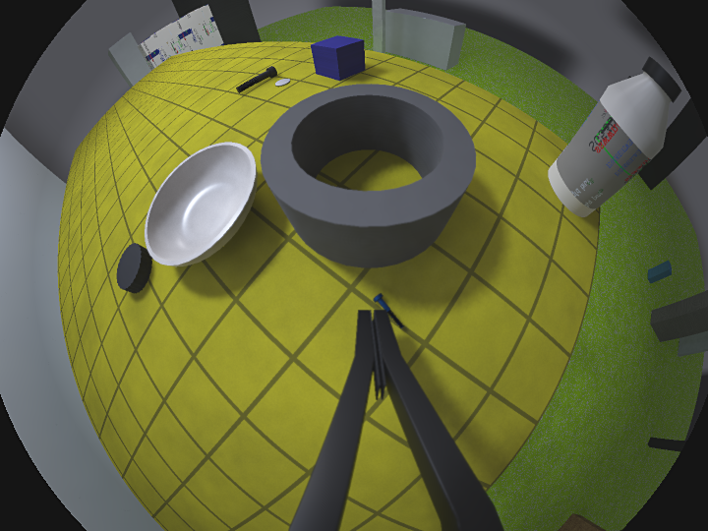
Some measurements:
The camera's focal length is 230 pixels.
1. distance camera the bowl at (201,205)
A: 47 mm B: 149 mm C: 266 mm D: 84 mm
B
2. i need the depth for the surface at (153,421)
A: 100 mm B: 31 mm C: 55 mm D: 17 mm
A
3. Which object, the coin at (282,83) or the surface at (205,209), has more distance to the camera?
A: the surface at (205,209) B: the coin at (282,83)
B
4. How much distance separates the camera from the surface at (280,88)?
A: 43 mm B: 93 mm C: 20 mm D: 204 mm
D
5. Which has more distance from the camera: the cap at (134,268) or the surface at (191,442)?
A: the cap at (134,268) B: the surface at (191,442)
A
